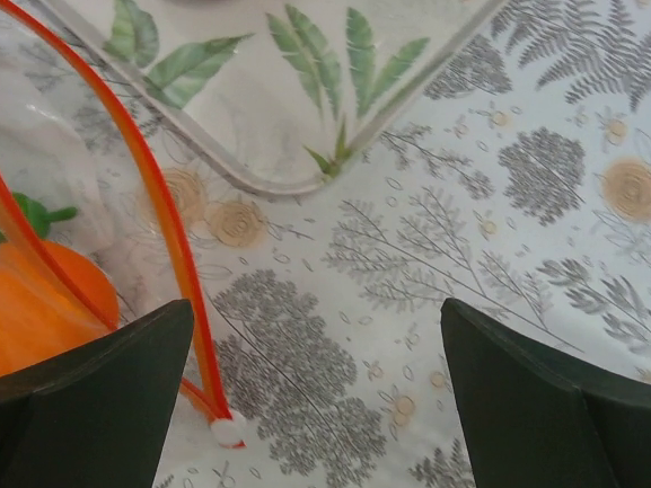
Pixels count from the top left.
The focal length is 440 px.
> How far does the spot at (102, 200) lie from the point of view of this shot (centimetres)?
around 25.2 cm
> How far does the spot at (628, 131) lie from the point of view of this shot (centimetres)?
around 29.2 cm
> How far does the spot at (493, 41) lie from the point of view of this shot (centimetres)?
around 29.4 cm
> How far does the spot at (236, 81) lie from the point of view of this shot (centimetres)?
around 26.6 cm
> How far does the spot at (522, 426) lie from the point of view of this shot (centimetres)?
around 8.9 cm
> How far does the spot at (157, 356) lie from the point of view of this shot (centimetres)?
around 11.6 cm
